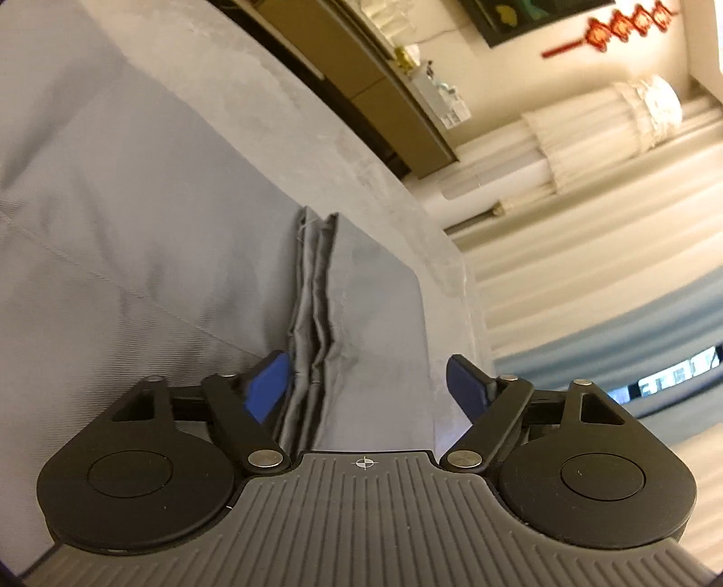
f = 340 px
The camera's distance to pixel (471, 216) comes out to 193 centimetres.
The camera sees pixel (506, 186) at a depth of 170 centimetres.
In this photo, of pixel (513, 111) and pixel (398, 94), the one closer to the camera is pixel (398, 94).
Taking depth into account, pixel (513, 111) and pixel (615, 150) are 67 centimetres apart.
